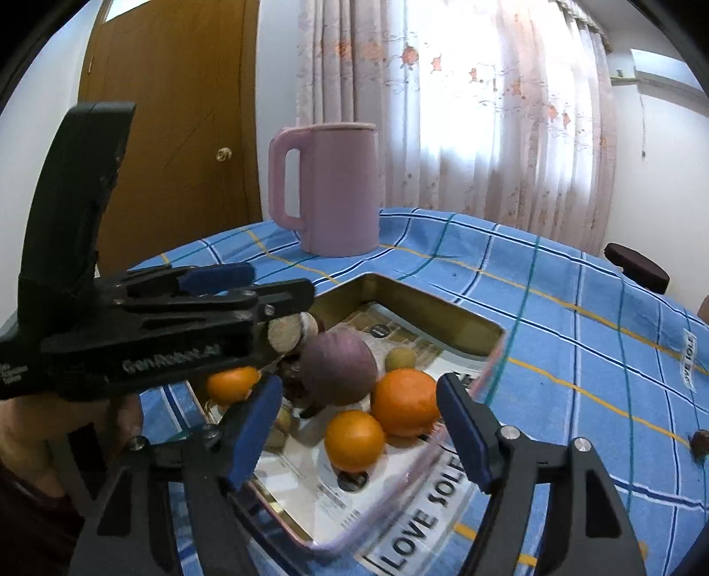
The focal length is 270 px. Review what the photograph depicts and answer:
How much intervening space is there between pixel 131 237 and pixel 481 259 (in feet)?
3.700

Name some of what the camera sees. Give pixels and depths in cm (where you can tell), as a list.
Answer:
- metal tray [425,301]: 23.9 cm
- pink jug [330,190]: 38.2 cm
- small dark fruit [701,441]
- round purple fruit [339,367]: 14.7 cm

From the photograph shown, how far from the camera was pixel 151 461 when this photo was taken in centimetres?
5.7

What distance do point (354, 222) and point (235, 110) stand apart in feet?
2.782

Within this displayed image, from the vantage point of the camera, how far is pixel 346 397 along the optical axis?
15.2cm

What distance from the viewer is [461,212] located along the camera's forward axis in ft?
3.836

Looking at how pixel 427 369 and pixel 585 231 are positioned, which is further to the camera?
pixel 585 231

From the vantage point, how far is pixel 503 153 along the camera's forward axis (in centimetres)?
106.8

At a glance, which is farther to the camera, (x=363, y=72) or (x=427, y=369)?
(x=363, y=72)

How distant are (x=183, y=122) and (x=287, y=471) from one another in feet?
3.654

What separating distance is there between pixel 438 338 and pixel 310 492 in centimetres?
17.4

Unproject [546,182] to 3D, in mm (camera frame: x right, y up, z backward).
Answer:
(1120, 726, -1208)

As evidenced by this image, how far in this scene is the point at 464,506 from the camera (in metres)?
0.117

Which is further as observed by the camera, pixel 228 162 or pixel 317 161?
pixel 228 162

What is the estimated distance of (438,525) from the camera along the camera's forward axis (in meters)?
0.109

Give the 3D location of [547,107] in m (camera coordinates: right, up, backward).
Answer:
(1.067, 1.110, -0.935)

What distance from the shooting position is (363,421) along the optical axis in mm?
141

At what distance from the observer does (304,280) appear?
0.147 meters
